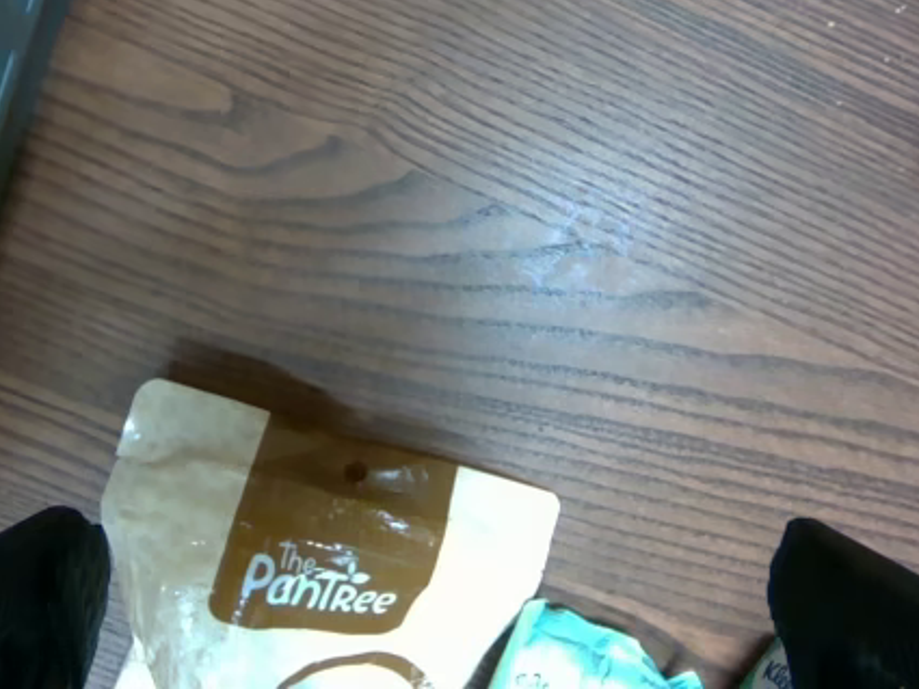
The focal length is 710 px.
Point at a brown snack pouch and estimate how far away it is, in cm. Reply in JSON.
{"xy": [329, 556], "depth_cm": 22.7}
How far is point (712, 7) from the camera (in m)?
0.25
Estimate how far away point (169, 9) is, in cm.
23.8
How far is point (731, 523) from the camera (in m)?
0.27
